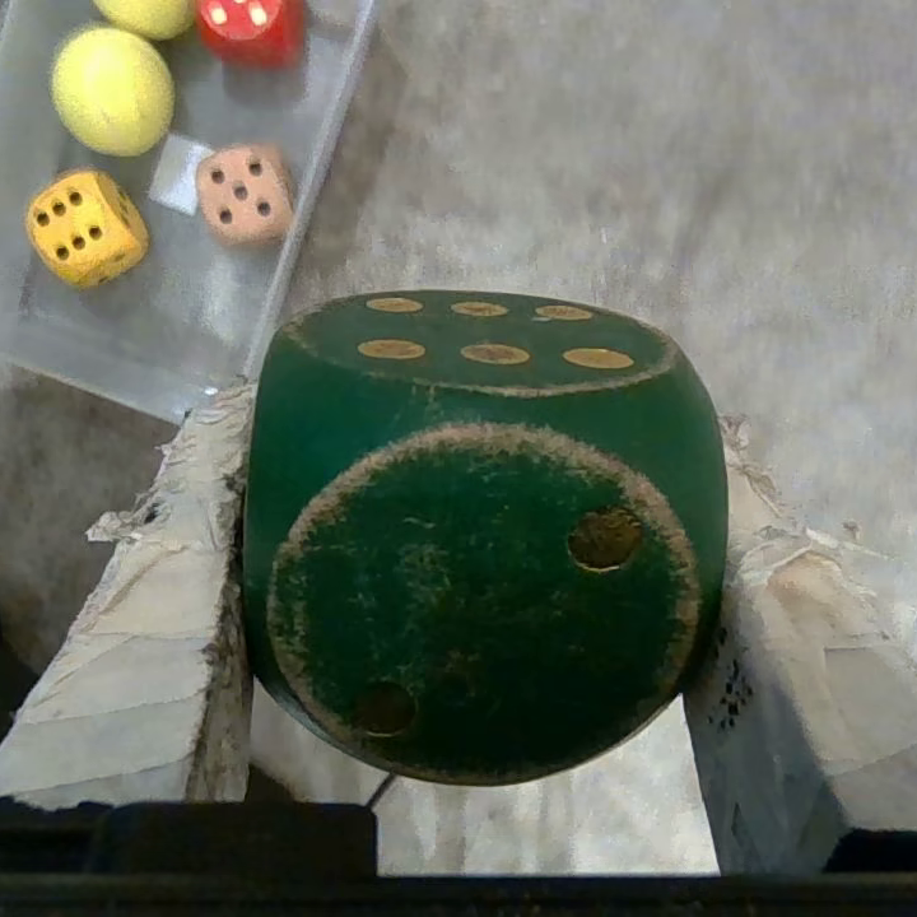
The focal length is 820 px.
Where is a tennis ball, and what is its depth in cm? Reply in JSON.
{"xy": [110, 74], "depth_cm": 44.1}
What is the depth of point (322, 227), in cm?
50.4
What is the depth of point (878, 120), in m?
0.474
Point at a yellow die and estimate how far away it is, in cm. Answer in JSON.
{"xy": [87, 231], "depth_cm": 46.0}
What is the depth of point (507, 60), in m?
0.482
